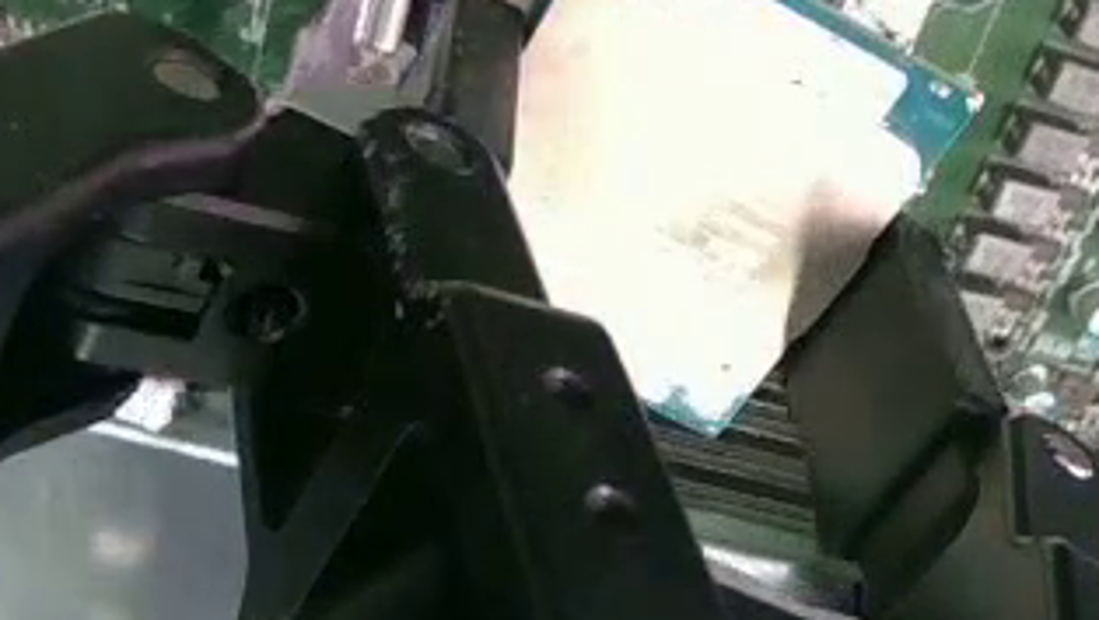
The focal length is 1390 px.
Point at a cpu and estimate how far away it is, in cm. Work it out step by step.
Pixel: (701, 187)
Opposite edges: (520, 71), (851, 274)
Size in the image = sqrt((851 - 520)**2 + (274 - 71)**2) = 388 px
Physical size ~ 4.3 cm
Distance from the camera = focal length * physical size / size in the image = 1390 * 4.3 / 388 = 15.4 cm
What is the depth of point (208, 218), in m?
0.104
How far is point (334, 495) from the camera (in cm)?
9.7
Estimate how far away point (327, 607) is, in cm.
7.5
